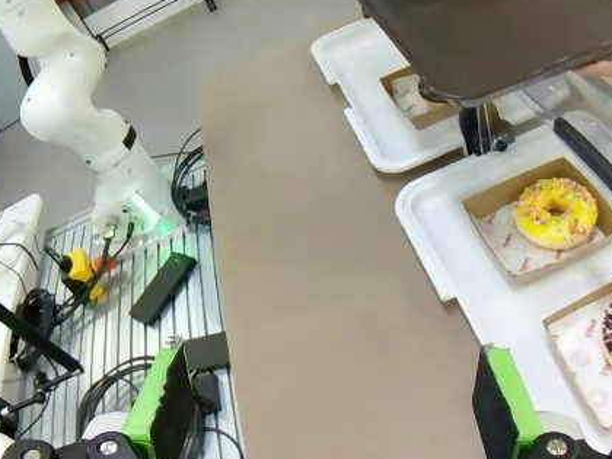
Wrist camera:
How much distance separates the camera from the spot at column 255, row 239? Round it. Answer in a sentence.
It's about 0.73 meters away.

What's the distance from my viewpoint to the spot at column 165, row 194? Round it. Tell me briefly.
Depth: 1.07 meters.

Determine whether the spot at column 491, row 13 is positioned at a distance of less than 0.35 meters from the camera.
No

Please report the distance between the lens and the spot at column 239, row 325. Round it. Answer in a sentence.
The spot at column 239, row 325 sits about 0.65 meters away.

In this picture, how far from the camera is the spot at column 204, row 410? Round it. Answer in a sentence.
That's 0.73 meters.

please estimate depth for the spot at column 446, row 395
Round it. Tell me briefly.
Roughly 0.49 meters from the viewpoint.

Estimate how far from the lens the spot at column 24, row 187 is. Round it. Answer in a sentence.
The spot at column 24, row 187 sits about 3.08 meters away.

